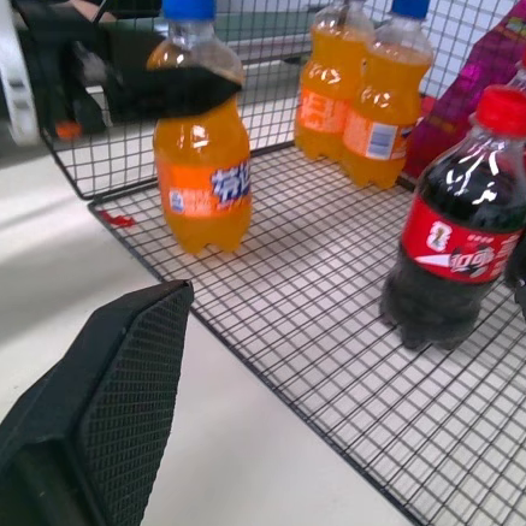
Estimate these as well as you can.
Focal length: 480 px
| grip width for the bottle @ (468, 212) | 0.06 metres |
| the bottle @ (468, 212) end-to-end length | 0.15 metres |
